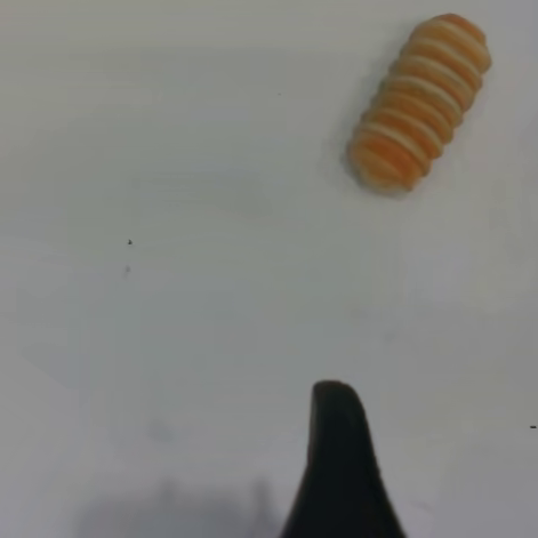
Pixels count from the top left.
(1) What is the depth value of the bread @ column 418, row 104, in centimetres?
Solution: 48.8 centimetres
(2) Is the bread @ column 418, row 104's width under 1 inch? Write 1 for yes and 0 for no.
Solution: 0
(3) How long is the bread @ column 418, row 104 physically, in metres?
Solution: 0.143 metres
